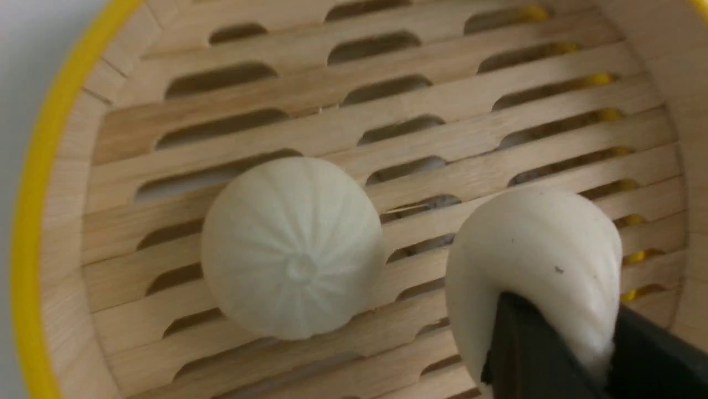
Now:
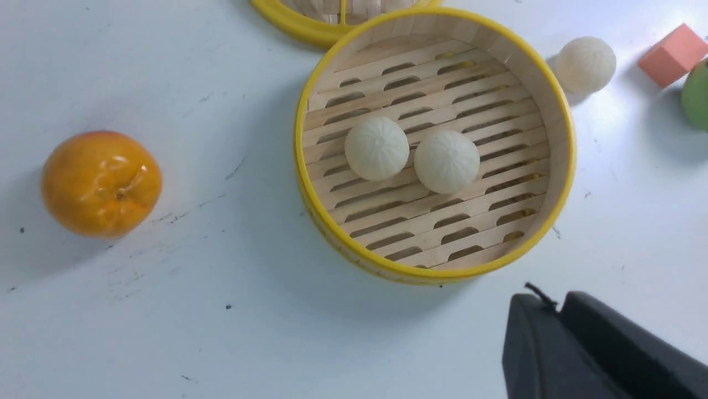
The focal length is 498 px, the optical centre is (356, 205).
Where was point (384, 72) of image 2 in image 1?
[331, 14]
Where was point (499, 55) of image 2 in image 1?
[632, 0]
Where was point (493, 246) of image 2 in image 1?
out of view
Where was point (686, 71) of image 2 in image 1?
out of view
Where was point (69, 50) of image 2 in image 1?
out of view
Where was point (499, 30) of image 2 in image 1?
out of view
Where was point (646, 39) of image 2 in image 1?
out of view
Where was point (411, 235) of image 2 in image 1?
out of view
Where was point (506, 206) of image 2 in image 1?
hidden
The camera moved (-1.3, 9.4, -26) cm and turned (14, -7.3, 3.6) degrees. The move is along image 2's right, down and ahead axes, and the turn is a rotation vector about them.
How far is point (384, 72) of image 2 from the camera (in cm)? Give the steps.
Match in image 1: (331, 14)
Lens distortion: small
With the camera's turn undone = (331, 14) rotated by (-14, 7.3, -3.6) degrees = (387, 144)
Parallax in y = 144 - 72 = 72 px
Pixels from centre = 144 - 205 = -61 px
Depth = (focal length * move down - pixels from centre * move ahead) / parallax = (498 * 9.4 - (-61) * (-26)) / 72 = (4681.2 - 1586) / 72 = 3095.2 / 72 = 43.0 cm
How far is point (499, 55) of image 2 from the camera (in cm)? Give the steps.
Match in image 1: (632, 0)
Lens distortion: small
With the camera's turn undone = (632, 0) rotated by (-14, 7.3, -3.6) degrees = (687, 103)
Parallax in x = 687 - 499 = 188 px
Pixels from centre = 687 - 356 = 331 px
Depth = (focal length * move right - pixels from centre * move ahead) / parallax = (498 * (-1.3) - 331 * (-26)) / 188 = (-647.4 - (-8606)) / 188 = 7958.6 / 188 = 42.3 cm
